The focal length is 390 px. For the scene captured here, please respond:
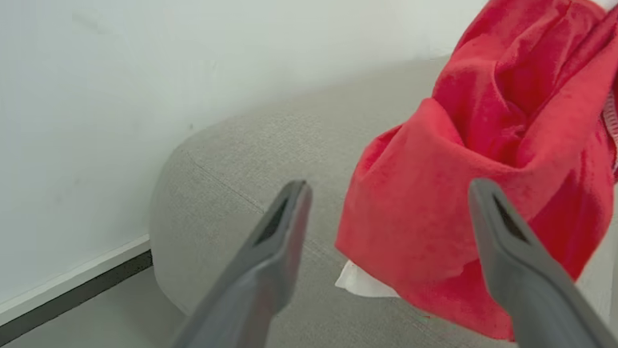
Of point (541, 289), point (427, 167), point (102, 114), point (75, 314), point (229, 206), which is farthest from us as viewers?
point (75, 314)

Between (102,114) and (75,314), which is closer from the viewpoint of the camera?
(102,114)

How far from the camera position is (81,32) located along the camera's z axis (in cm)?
50.6

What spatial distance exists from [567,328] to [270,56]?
0.740 meters

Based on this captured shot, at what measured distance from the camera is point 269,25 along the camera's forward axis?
708 mm

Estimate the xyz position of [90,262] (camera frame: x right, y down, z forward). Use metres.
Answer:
(-0.342, 0.141, 0.683)

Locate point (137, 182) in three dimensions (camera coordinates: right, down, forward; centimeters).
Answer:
(-27.0, 1.2, 67.6)

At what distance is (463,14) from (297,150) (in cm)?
109.2

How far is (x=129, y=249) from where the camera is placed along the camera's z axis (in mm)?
723

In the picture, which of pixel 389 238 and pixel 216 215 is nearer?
pixel 389 238

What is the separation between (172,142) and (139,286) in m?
0.265

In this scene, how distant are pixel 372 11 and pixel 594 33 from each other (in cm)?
79.4

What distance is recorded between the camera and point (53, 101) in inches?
20.61

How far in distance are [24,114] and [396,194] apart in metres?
0.494

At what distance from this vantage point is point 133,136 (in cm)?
62.9

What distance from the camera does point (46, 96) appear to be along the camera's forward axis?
1.693ft

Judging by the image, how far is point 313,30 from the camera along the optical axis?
0.791m

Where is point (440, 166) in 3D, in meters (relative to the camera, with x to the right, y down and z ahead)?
(0.062, -0.003, 0.177)

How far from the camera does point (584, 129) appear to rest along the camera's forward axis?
0.513 feet

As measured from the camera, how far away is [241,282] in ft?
0.262

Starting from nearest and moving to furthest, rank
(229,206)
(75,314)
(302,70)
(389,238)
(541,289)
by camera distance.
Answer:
(541,289) < (389,238) < (229,206) < (75,314) < (302,70)

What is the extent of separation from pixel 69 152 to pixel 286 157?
299mm

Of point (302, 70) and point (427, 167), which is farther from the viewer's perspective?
point (302, 70)
